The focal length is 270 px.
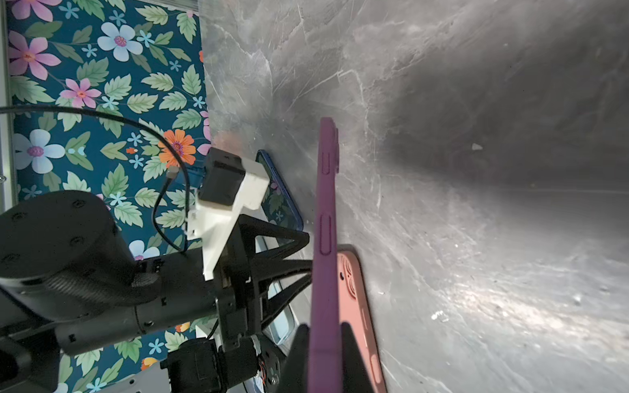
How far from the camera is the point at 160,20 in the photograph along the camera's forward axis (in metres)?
0.739

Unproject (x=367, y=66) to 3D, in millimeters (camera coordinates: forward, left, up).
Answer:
(226, -45, 104)

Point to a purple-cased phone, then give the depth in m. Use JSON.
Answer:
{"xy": [326, 198], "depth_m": 0.104}

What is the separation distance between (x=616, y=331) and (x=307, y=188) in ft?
0.841

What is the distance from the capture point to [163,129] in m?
0.754

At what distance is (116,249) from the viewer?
0.181 m

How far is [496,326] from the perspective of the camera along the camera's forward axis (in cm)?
16.5

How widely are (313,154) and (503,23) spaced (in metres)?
0.201

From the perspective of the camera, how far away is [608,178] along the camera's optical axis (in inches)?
4.60

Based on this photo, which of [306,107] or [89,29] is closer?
[306,107]

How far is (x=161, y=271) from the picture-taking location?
8.73 inches

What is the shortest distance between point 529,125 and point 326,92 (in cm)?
18.1

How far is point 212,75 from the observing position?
64.4 centimetres

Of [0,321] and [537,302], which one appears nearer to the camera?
[537,302]

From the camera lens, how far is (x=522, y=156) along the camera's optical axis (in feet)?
0.469

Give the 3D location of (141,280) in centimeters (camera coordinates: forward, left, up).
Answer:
(20.6, 12.7, -5.8)

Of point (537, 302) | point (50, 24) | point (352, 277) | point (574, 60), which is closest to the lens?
point (574, 60)

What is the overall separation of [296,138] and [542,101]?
245 mm
